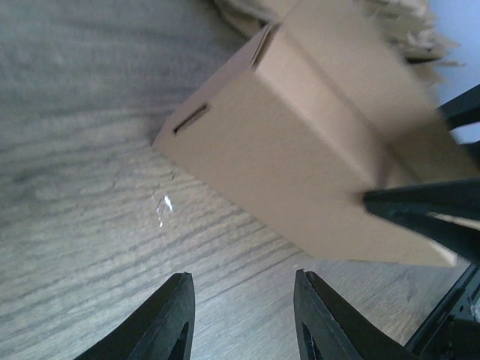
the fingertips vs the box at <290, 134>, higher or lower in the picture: lower
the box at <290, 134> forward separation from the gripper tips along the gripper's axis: 7.6 cm
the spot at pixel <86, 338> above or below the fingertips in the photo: below
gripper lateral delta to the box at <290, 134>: right: 2.4 cm
